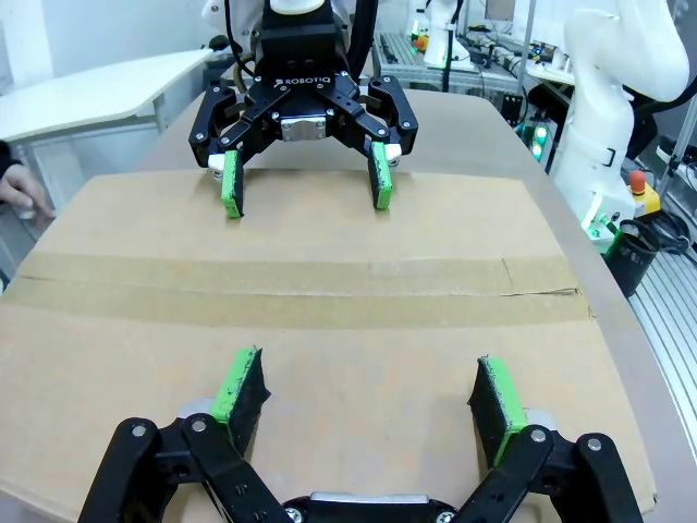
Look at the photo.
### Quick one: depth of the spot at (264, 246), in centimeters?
about 21.5 centimeters

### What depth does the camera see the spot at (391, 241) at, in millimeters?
about 220 millimeters

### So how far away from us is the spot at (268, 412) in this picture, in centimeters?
about 13.7 centimeters

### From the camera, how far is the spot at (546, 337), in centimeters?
about 16.2 centimeters

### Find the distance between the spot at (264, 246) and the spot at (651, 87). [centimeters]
about 56.1 centimeters

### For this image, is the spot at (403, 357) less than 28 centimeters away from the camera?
yes

